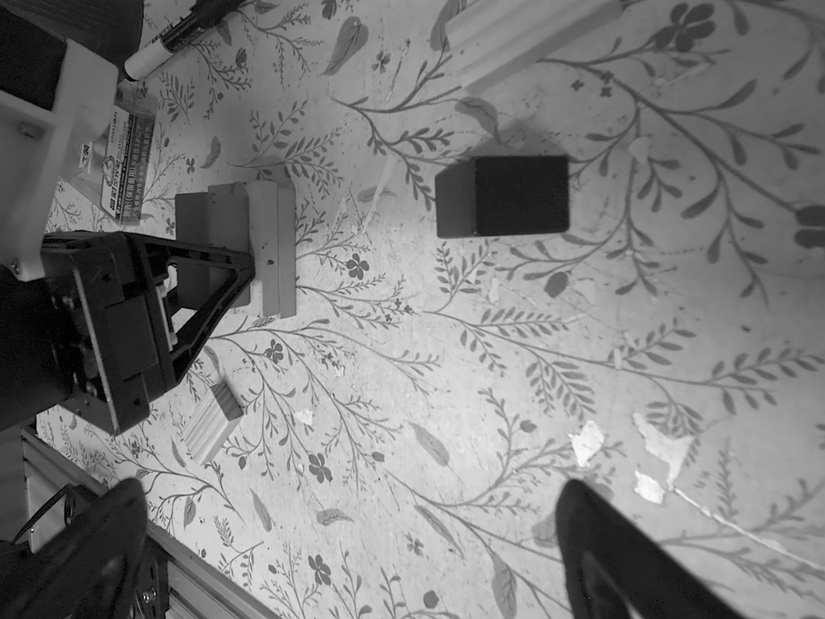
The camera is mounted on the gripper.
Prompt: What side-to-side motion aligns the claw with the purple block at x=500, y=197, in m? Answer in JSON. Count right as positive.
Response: {"right_m": 0.061}

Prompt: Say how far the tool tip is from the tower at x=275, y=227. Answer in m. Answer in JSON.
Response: {"answer_m": 0.174}

